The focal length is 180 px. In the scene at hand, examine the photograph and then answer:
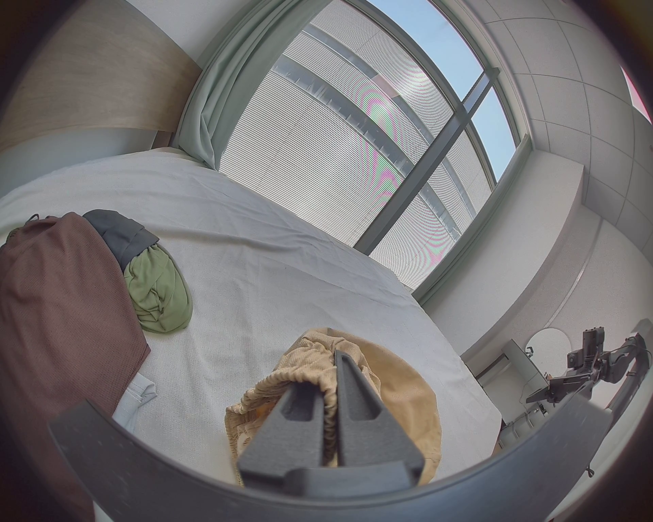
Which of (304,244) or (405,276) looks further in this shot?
(405,276)

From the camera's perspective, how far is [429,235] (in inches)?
63.02

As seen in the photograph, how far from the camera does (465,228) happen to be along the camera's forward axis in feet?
5.515

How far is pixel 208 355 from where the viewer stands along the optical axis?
198 mm

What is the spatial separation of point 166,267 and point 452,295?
222.5 centimetres

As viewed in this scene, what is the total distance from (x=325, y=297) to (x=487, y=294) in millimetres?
1888

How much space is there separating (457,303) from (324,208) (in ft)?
5.564

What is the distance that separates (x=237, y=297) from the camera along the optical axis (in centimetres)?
31.6

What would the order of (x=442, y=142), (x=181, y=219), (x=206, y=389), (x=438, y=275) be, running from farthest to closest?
(x=438, y=275) > (x=442, y=142) > (x=181, y=219) > (x=206, y=389)

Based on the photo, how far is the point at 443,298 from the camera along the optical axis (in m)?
1.732

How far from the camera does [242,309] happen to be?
0.986 ft

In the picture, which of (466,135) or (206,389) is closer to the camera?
(206,389)

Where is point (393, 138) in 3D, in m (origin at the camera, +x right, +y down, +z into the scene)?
(0.515, -0.938, 1.126)

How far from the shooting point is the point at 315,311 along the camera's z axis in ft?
1.419

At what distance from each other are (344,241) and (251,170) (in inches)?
35.87

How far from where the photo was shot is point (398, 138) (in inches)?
44.68

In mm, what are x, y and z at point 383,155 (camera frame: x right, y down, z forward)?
(434, -804, 1185)

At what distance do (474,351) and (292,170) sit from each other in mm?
2523

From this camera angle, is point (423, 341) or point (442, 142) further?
point (442, 142)

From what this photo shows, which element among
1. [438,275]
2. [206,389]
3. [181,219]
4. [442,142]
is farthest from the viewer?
[438,275]

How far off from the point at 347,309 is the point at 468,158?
75.17 inches

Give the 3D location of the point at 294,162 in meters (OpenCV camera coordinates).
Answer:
(-0.204, -0.644, 1.045)

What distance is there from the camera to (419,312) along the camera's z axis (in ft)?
3.518
